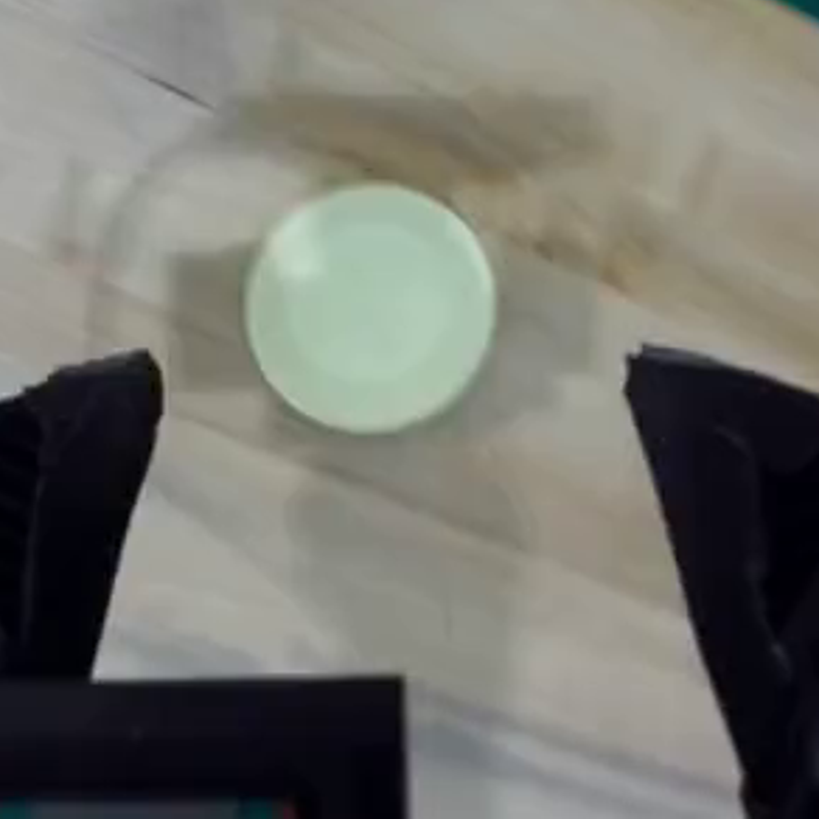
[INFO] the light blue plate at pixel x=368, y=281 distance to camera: 46.7 centimetres
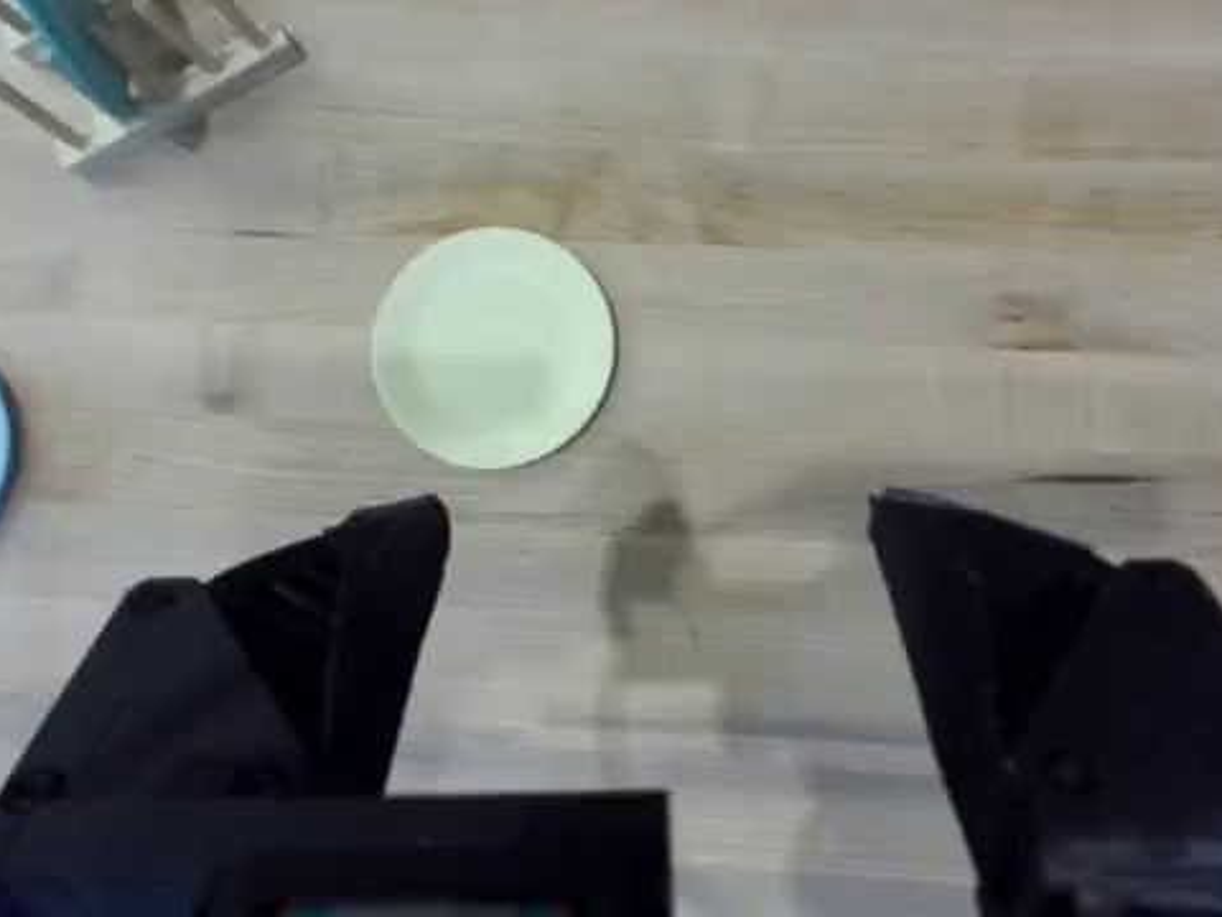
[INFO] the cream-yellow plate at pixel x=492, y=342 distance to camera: 43.6 centimetres
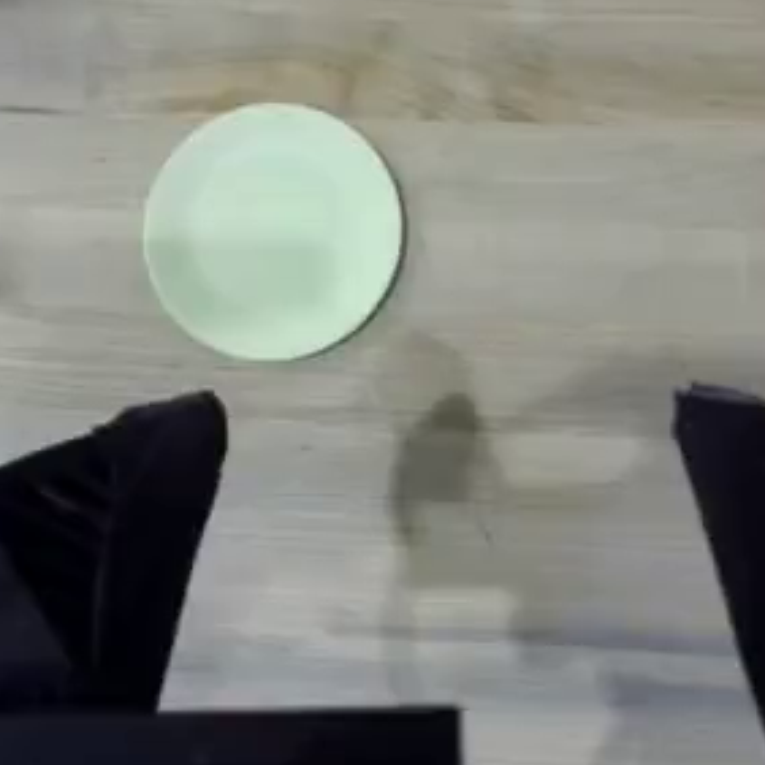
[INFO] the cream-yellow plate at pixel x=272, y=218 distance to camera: 43.6 centimetres
